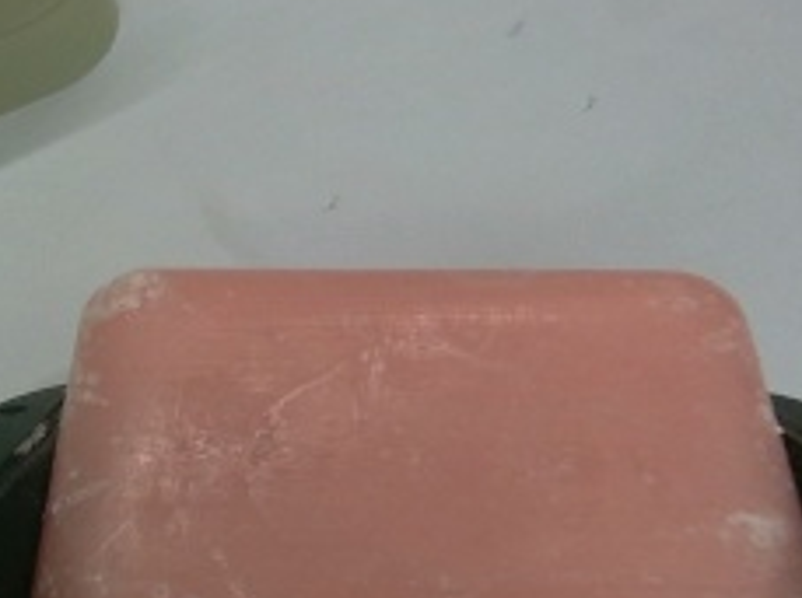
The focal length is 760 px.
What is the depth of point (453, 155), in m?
0.13
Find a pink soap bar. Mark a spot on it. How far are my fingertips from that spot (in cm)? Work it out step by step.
Where the fingertips would meet: pixel (390, 435), depth ≈ 11.4 cm
Pink soap bar: pixel (425, 543), depth ≈ 6.9 cm
Forward = object depth - fingertip depth = 6.9 - 11.4 = -4.5 cm
Right of the fingertips ≈ -0.1 cm
Down from the fingertips ≈ 0.7 cm
Straight-line distance = √(forward² + right² + down²) = √((-4.5)² + (-0.1)² + 0.7²) = 4.6 cm
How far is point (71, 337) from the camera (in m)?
0.12
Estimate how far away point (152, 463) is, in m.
0.07
